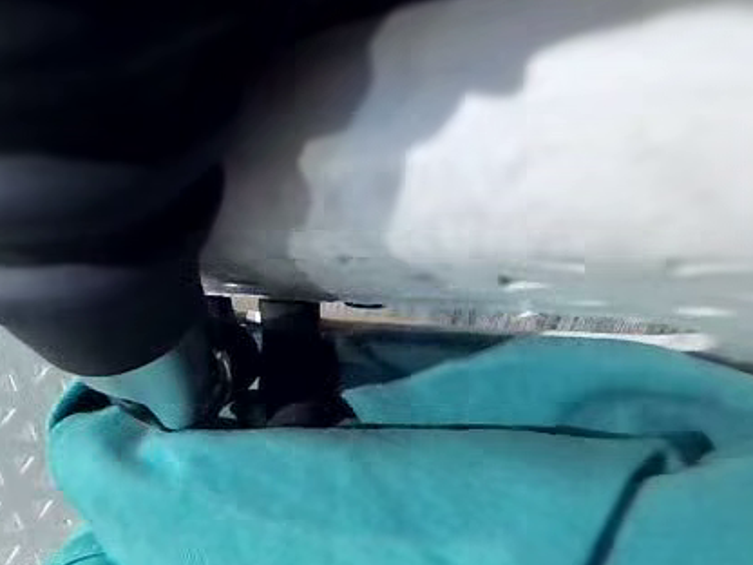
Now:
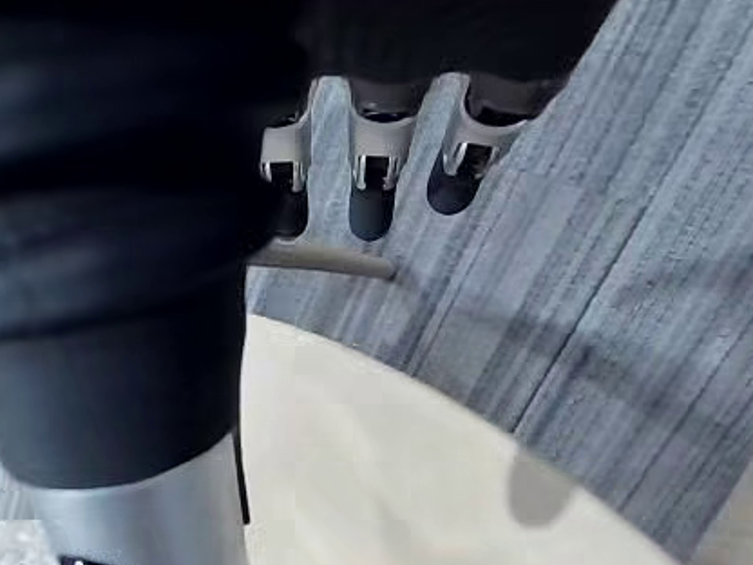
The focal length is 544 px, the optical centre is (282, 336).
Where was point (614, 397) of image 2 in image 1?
hidden
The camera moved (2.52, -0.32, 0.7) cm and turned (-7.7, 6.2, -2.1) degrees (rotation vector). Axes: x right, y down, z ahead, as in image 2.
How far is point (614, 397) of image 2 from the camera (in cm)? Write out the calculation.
Same point in image 1: hidden, so can't triangulate
Depth by eye ≈ 54.7 cm
